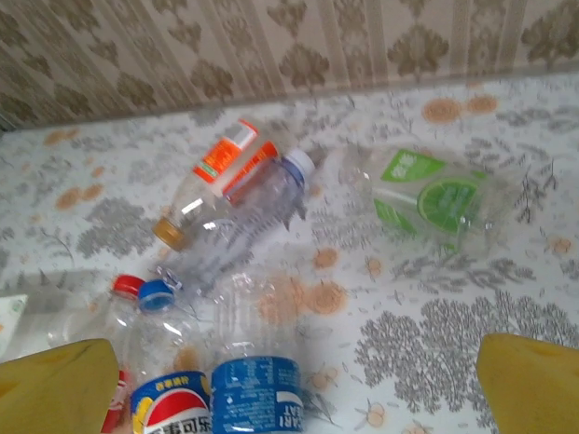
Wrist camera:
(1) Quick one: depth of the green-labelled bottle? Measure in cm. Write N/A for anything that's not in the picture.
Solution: 27.9 cm
